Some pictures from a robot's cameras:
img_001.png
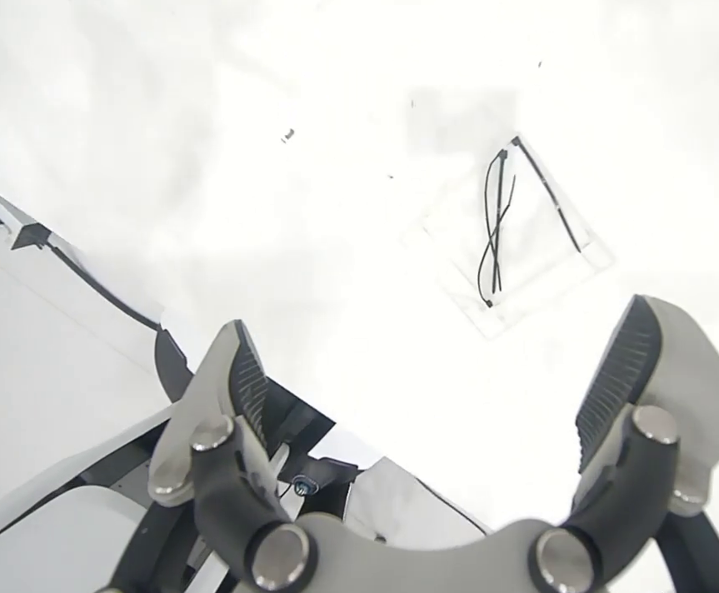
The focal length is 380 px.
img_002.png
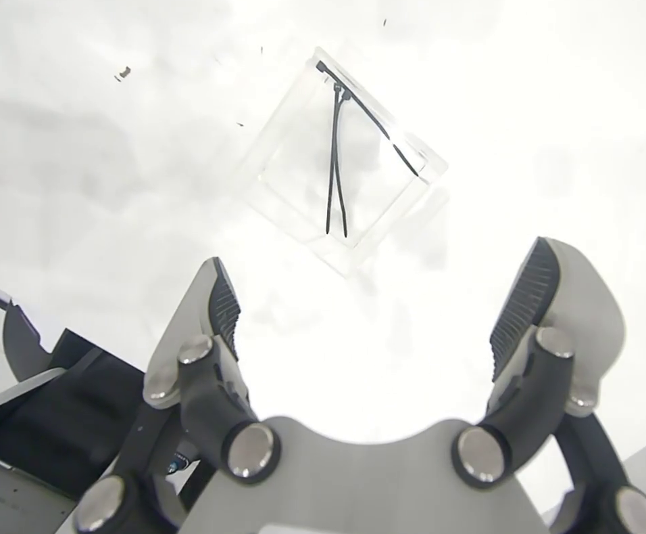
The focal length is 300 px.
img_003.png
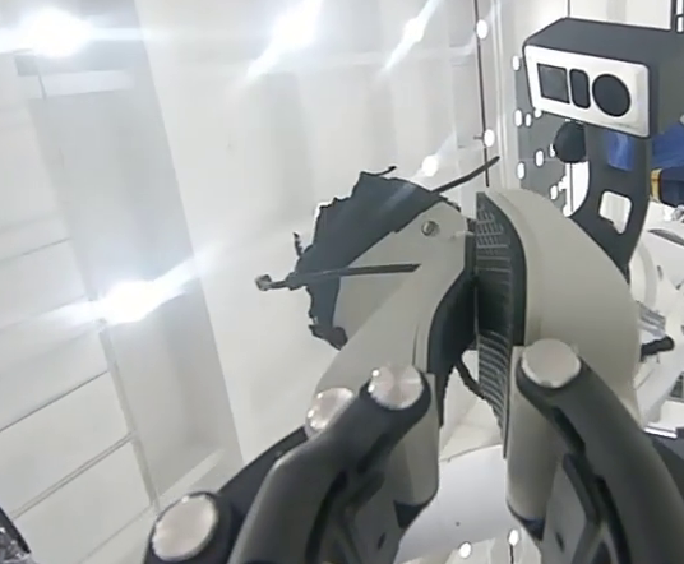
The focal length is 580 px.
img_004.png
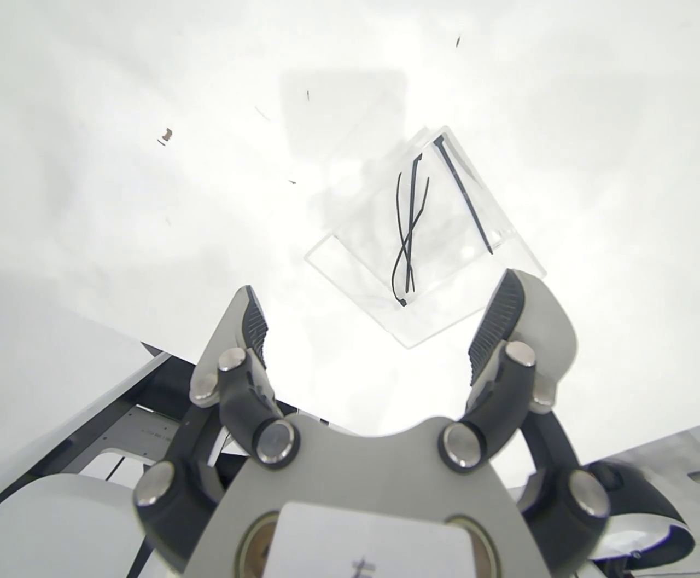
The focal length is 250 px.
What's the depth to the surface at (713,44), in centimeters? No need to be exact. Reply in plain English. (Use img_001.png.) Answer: Roughly 16 cm.
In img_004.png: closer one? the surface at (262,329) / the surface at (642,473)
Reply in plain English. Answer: the surface at (262,329)
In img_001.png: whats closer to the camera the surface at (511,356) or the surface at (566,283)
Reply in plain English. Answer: The surface at (566,283).
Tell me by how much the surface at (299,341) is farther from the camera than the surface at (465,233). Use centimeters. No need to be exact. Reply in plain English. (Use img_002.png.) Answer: Around 6 cm, I think.
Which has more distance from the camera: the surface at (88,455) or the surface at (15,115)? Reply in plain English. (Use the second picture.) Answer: The more distant is the surface at (88,455).
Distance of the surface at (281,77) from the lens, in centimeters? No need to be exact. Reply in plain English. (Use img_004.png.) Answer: Approximately 13 cm.
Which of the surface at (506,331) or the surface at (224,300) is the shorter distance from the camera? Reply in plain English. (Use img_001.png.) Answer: The surface at (506,331).
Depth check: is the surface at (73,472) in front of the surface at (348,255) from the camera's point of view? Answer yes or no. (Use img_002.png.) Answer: no
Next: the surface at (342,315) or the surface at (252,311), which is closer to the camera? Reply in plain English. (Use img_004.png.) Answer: I'd say the surface at (252,311).
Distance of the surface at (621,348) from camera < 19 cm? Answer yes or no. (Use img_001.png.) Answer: yes
